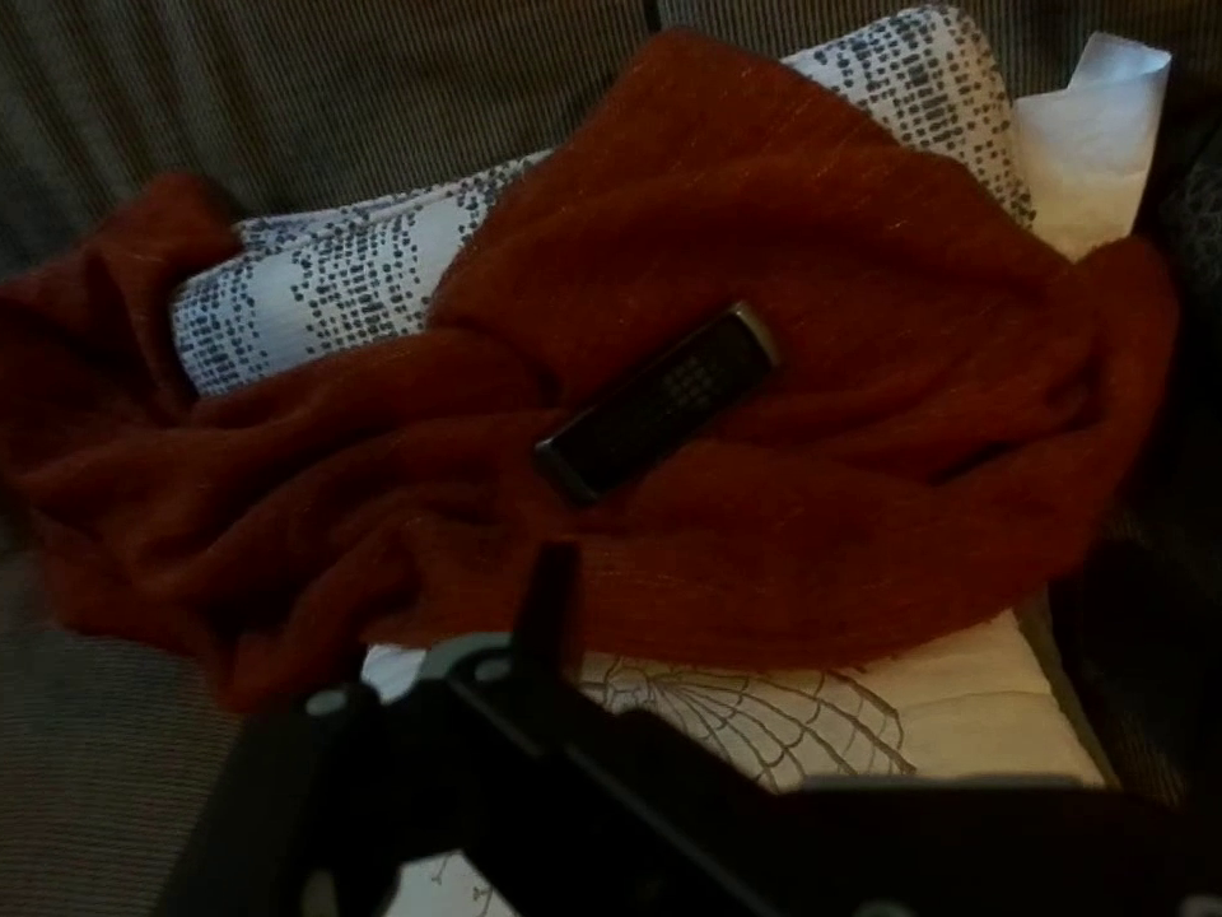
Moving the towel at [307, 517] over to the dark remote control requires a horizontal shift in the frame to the right.
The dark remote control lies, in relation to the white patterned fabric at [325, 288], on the right side of it in the image.
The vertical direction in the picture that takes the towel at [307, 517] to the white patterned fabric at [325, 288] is up.
